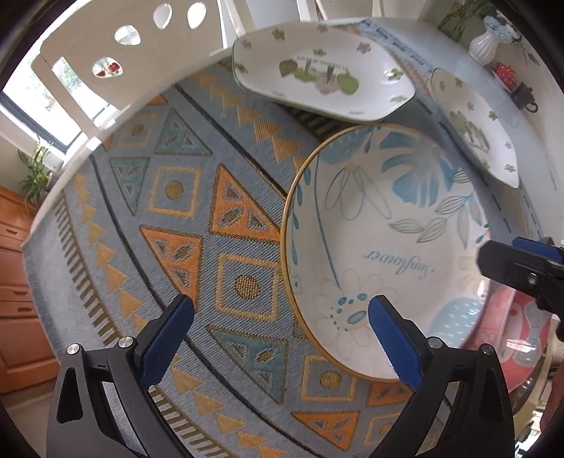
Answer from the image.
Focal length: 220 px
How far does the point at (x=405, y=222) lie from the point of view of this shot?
about 0.153 m

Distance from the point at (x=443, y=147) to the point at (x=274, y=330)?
about 0.280 m

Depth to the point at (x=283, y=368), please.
about 0.140 m

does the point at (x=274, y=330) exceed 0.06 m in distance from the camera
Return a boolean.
true

